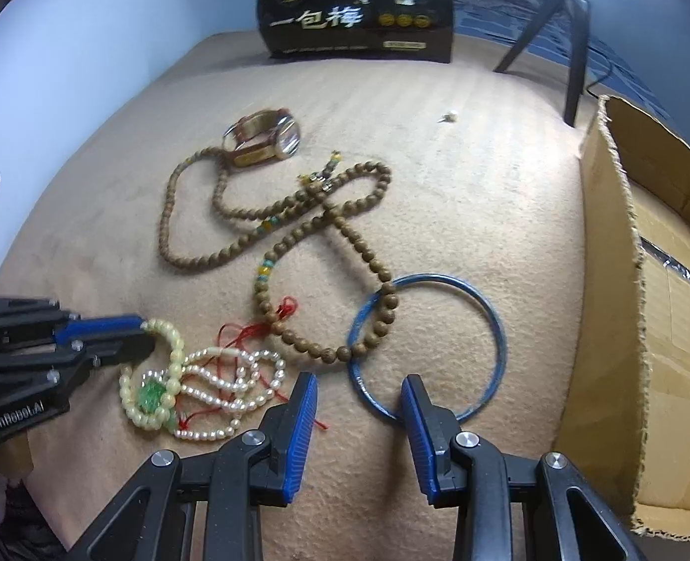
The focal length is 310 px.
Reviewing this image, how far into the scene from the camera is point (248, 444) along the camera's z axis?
7.3 cm

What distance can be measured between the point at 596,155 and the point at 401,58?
26.8cm

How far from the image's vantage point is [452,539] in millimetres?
85

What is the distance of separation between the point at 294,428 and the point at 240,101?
317mm

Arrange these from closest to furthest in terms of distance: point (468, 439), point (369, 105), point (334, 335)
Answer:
point (468, 439)
point (334, 335)
point (369, 105)

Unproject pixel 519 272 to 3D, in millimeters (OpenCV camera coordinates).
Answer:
(89, -6, 139)

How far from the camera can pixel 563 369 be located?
113mm

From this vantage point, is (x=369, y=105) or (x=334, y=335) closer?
(x=334, y=335)

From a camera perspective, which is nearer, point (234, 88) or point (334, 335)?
point (334, 335)

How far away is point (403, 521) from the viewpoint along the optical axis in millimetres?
93

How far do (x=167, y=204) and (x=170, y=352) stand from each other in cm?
11.5

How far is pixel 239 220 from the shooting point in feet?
0.59

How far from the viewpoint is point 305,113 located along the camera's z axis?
23.6cm

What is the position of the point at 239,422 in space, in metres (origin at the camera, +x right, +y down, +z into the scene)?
(-0.048, 0.062, 0.121)

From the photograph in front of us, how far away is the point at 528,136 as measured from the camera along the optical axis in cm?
20.0

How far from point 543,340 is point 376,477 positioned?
3.88 inches

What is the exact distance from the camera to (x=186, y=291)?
15.9 cm
